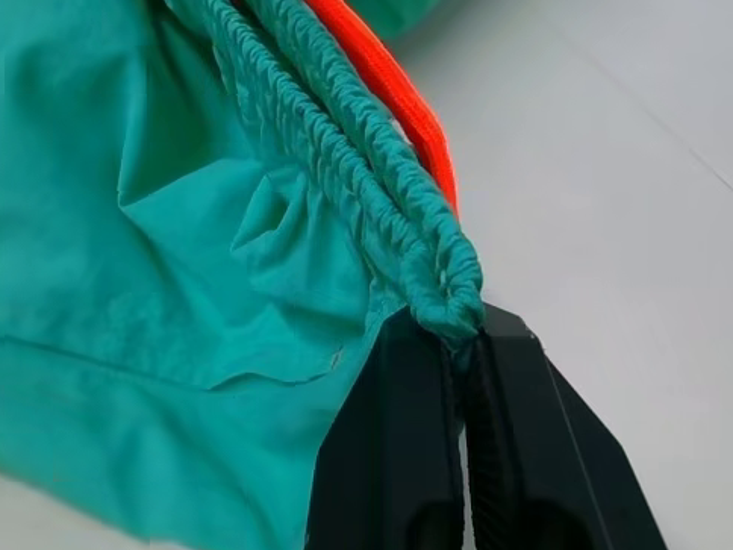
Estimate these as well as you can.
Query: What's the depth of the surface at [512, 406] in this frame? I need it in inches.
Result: 2.7 inches.
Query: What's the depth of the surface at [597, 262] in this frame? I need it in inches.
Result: 8.9 inches.
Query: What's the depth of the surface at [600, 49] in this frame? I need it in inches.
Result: 10.7 inches.
